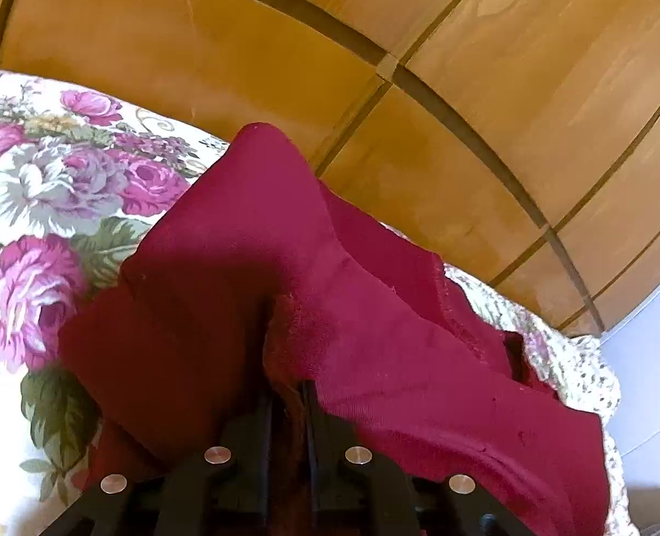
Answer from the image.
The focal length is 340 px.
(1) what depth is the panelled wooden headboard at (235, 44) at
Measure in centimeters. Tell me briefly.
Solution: Depth: 23.6 cm.
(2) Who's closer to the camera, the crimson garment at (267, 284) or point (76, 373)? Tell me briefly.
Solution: That would be point (76, 373).
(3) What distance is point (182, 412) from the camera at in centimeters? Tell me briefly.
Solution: Roughly 8.0 cm from the viewpoint.
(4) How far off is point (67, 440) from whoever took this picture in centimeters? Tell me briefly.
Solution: It's about 6.5 cm away.
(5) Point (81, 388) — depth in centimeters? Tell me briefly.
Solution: Estimated at 7.7 cm.
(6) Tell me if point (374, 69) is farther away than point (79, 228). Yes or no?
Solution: Yes.
